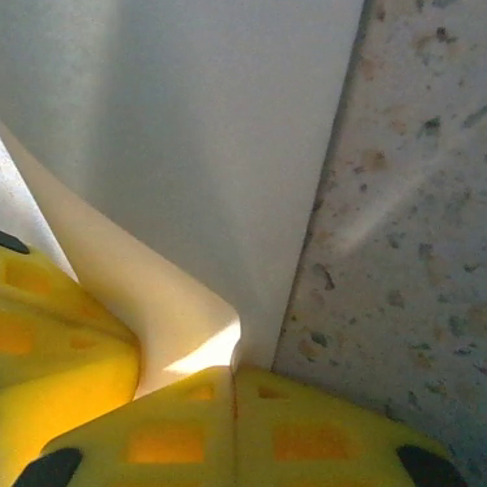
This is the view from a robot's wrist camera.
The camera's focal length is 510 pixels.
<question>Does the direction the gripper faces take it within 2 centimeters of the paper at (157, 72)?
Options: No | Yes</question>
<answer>No</answer>
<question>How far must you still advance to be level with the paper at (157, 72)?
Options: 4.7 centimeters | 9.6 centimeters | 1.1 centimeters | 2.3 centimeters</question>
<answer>2.3 centimeters</answer>
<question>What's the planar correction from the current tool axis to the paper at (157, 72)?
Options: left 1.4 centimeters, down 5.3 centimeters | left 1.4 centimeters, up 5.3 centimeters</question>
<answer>left 1.4 centimeters, up 5.3 centimeters</answer>
